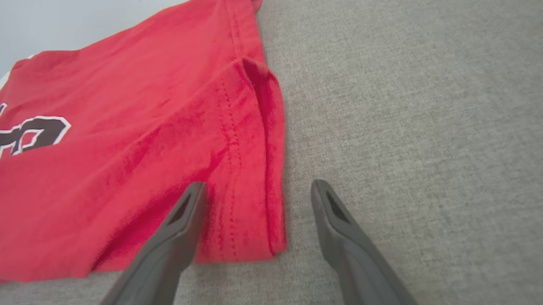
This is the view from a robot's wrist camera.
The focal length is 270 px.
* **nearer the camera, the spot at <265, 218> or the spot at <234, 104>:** The spot at <265, 218>.
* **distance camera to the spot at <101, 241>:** 11.4 cm.
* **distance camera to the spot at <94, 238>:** 11.5 cm.
